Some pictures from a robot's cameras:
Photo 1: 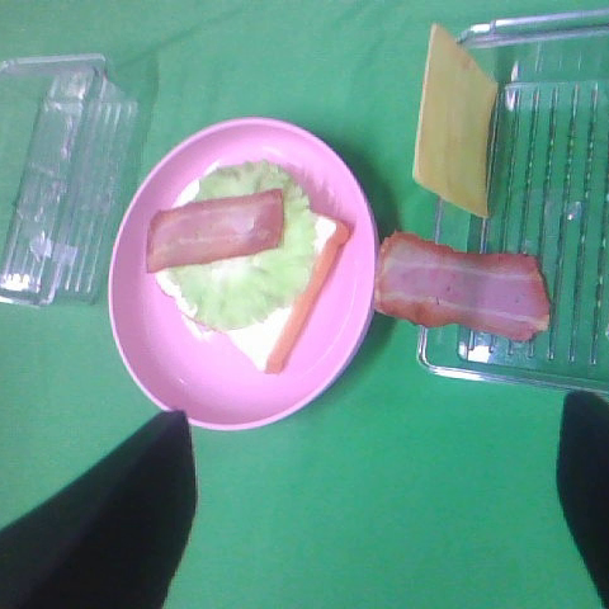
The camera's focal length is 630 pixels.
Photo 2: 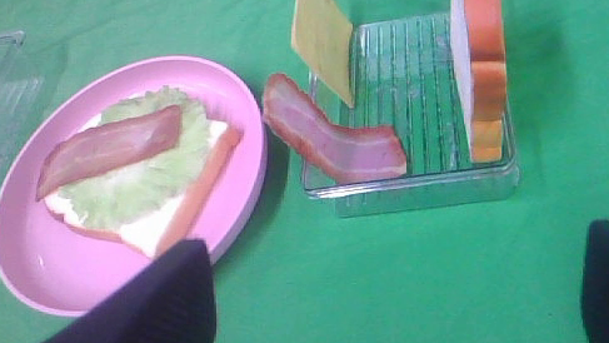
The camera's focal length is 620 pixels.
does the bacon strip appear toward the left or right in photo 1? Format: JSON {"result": "right"}
